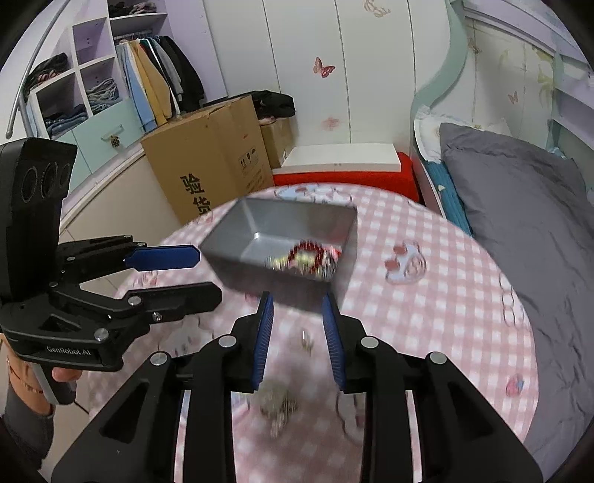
Between the surface at (x=235, y=136) and the surface at (x=314, y=51), the one closer to the camera is the surface at (x=235, y=136).
A straight line from the surface at (x=216, y=63) to the surface at (x=304, y=361) would be 60.0in long.
The camera's distance to the surface at (x=273, y=151) comes out to 44.0in.
